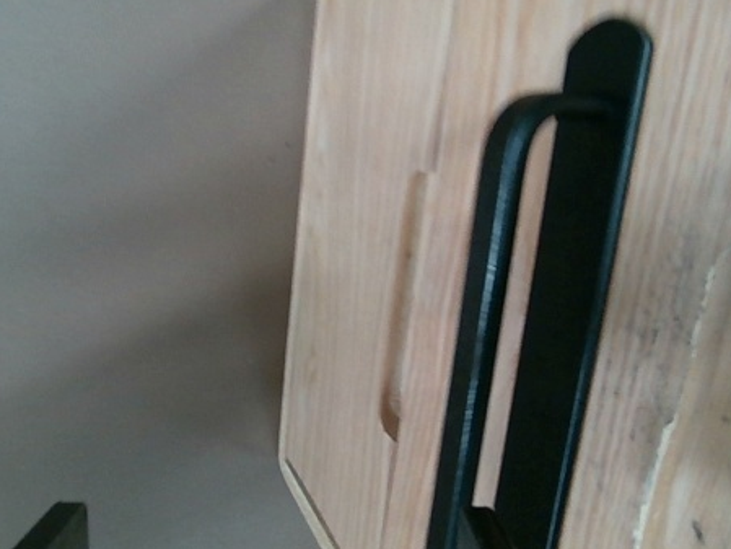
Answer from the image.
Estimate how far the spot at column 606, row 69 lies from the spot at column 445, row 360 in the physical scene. Estimated: 12.9 cm.
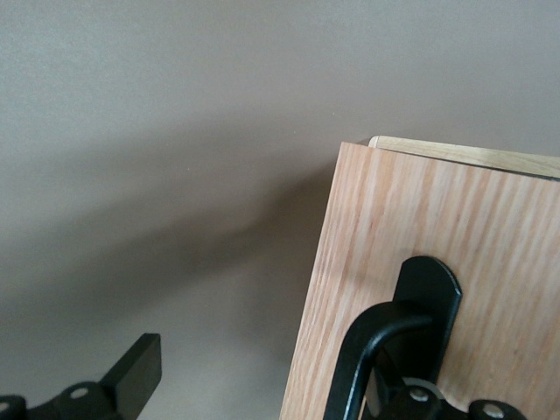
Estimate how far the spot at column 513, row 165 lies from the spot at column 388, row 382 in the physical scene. Estimated: 21.3 cm.
